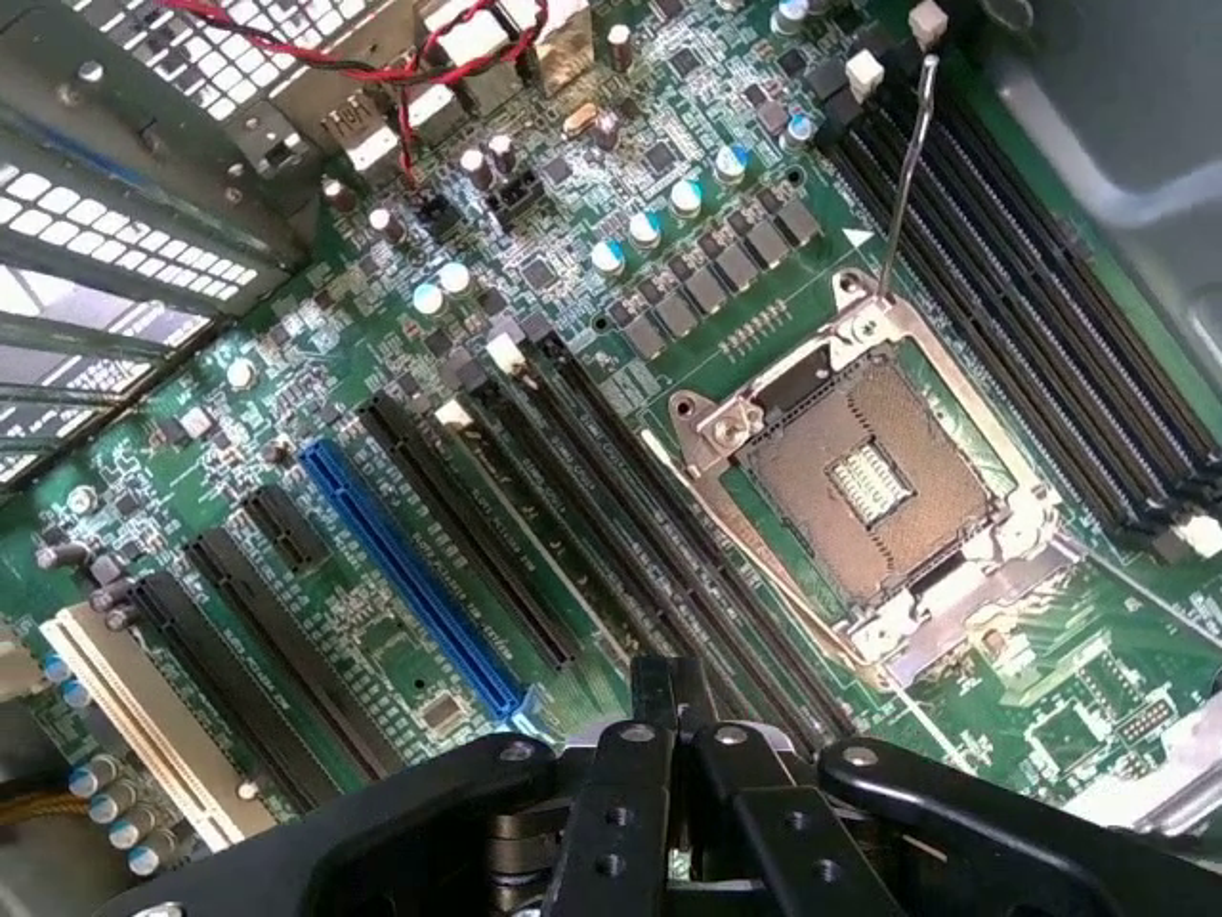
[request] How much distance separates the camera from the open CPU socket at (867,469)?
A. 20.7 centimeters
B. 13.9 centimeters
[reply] A
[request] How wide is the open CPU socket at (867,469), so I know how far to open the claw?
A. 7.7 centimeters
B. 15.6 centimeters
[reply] A
